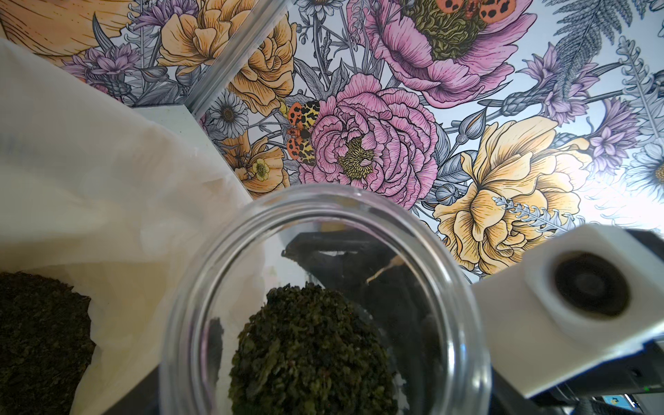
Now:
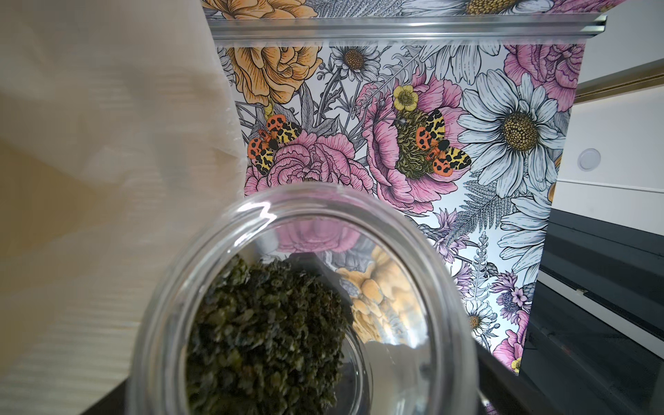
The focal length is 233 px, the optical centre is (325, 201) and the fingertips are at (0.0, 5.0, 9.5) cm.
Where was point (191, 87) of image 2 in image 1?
[150, 152]
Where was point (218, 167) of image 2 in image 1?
[217, 195]
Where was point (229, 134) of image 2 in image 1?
[204, 162]
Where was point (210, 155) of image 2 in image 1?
[205, 190]
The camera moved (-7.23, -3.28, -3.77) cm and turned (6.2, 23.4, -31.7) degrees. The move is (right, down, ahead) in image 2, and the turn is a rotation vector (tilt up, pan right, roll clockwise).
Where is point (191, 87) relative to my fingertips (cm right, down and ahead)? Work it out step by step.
Same point in image 1: (150, 152)
Lens distortion: small
Corrected for the turn = (150, 152) rotated by (-6.2, -23.4, 31.7) degrees = (30, 5)
Disparity in x = 30 − 191 = -161 px
Pixels from centre = 30 − 325 = -295 px
Depth = (focal length × move right − pixels from centre × move ahead) / disparity = (233 × (-7.23) − (-295) × (-3.77)) / (-161) = (-1684.59 − 1112.15) / (-161) = -2796.74 / (-161) = 17.4 cm
Right of the camera ≈ -10.0 cm
Down from the camera ≈ -7.9 cm
Offset = (right, down, depth) − fingertips = (-10.0, -7.9, 17.4) − (0.0, 5.0, 9.5) = (-10.0, -12.9, 7.9) cm
Would the fingertips close on that exact spot? no
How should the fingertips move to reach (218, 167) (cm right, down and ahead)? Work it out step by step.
Same point in image 1: (217, 195)
Lens distortion: small
Corrected for the turn = (217, 195) rotated by (-6.2, -23.4, 31.7) degrees = (94, 116)
Disparity in x = 94 − 218 = -124 px
Pixels from centre = 94 − 325 = -231 px
Depth = (focal length × move right − pixels from centre × move ahead) / disparity = (233 × (-7.23) − (-231) × (-3.77)) / (-124) = (-1684.59 − 870.87) / (-124) = -2555.46 / (-124) = 20.6 cm
Right of the camera ≈ -9.4 cm
Down from the camera ≈ -2.7 cm
Offset = (right, down, depth) − fingertips = (-9.4, -2.7, 20.6) − (0.0, 5.0, 9.5) = (-9.4, -7.7, 11.1) cm
Would the fingertips close on that exact spot? no
